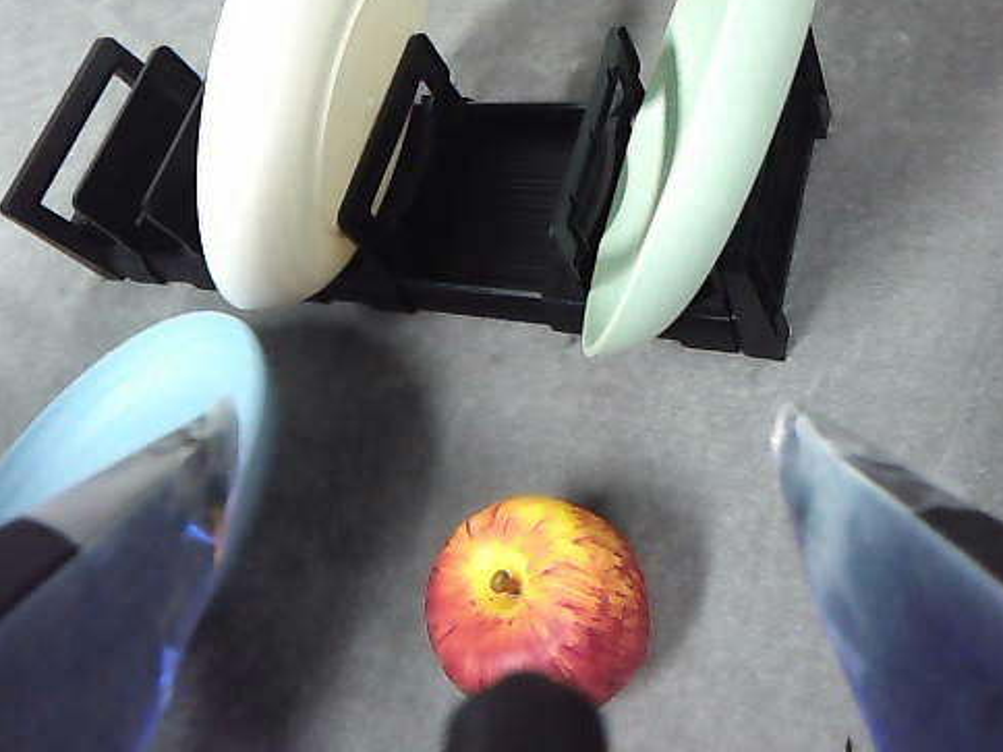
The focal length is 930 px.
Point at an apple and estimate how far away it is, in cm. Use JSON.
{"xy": [537, 597], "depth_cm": 29.6}
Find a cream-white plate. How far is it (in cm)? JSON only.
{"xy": [311, 69], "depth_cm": 32.6}
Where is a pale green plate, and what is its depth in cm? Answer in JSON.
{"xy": [713, 69], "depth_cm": 23.7}
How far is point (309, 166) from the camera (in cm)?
34.5
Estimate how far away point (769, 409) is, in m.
0.359
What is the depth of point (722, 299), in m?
0.343
